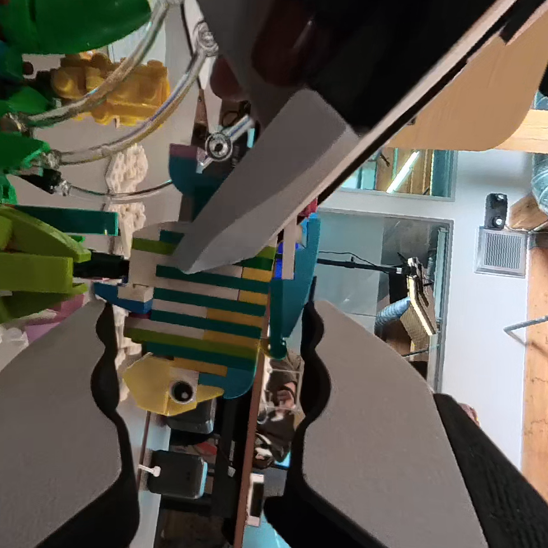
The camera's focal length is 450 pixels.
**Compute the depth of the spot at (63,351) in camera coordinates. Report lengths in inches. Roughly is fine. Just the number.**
4

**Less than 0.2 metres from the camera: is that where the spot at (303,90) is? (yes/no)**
Yes

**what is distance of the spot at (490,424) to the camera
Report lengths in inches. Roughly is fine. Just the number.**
149

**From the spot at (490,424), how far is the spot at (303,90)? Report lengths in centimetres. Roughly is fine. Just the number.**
427

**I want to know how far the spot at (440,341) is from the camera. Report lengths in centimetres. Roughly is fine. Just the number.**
404

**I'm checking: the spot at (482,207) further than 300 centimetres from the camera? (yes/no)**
Yes

